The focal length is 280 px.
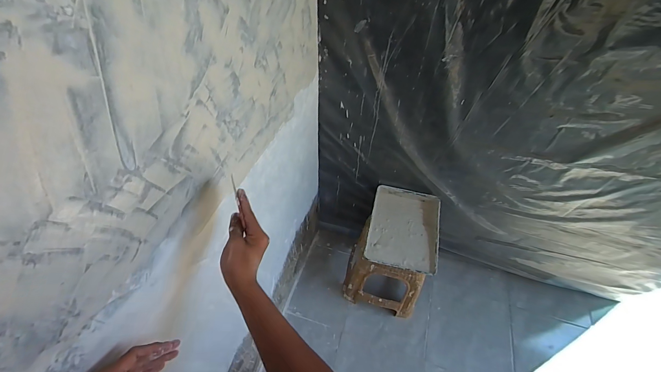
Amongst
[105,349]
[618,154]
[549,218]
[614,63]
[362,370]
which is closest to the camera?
[105,349]

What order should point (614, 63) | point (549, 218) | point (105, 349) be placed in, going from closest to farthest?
point (105, 349) < point (614, 63) < point (549, 218)

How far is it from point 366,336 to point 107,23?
4.604ft

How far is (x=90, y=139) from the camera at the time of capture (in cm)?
29.2

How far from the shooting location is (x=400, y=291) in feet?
4.570

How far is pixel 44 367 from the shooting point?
0.305 m

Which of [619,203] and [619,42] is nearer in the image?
[619,42]

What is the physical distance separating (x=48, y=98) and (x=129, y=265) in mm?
230

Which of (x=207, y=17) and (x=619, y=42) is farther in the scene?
(x=619, y=42)

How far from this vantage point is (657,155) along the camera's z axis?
81.7 centimetres

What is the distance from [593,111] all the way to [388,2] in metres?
0.633

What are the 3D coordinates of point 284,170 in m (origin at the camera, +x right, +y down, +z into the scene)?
(-0.139, -0.048, 0.846)

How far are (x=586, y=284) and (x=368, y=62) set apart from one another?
1314 millimetres

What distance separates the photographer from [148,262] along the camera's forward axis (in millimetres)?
415

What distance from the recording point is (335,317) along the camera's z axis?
1.359m

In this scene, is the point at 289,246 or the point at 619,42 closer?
the point at 619,42

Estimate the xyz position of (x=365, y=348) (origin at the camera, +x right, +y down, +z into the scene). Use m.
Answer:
(0.161, 0.744, 1.286)

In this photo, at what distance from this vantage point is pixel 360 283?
49.90 inches

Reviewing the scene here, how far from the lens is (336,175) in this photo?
1.261 m

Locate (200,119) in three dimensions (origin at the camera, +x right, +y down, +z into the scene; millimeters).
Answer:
(-206, -105, 442)

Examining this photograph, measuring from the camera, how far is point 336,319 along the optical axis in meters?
1.354

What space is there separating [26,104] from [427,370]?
1.476m

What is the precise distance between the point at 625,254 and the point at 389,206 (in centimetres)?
91.7
